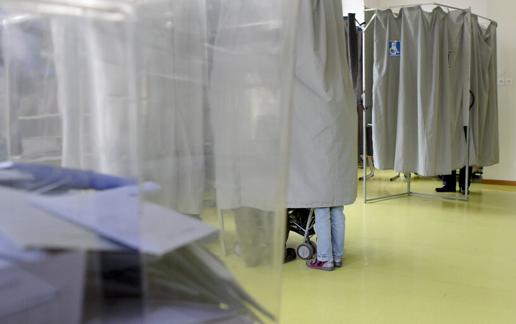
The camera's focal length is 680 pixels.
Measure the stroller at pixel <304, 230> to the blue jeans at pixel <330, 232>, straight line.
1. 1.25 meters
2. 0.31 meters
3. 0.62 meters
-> 2
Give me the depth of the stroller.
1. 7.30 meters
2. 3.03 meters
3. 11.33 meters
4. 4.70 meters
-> 4
